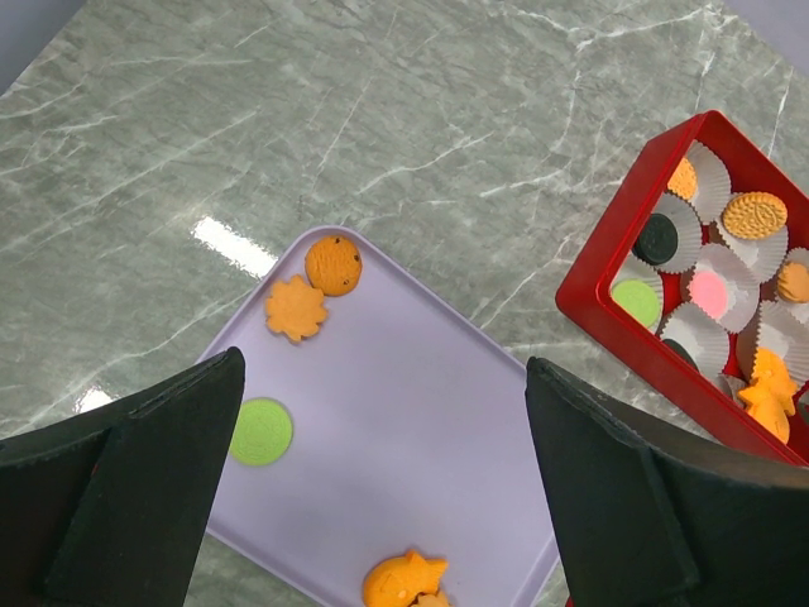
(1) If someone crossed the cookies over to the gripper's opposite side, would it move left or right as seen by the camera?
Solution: right
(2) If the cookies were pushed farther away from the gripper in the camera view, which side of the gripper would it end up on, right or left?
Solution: left
